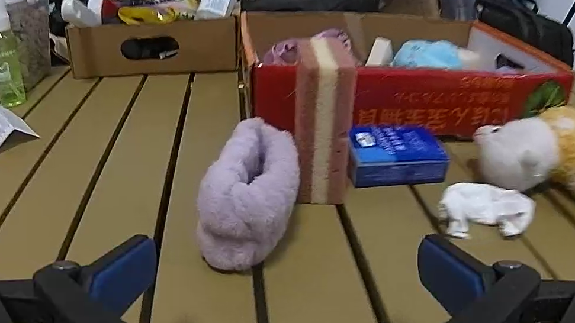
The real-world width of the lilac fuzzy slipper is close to 50 mm.
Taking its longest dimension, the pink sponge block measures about 112 mm.
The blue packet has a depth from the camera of 314 mm.
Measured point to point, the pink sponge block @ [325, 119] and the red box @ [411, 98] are 125 mm apart.
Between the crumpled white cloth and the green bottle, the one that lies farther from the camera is the green bottle.
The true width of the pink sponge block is 35 mm.
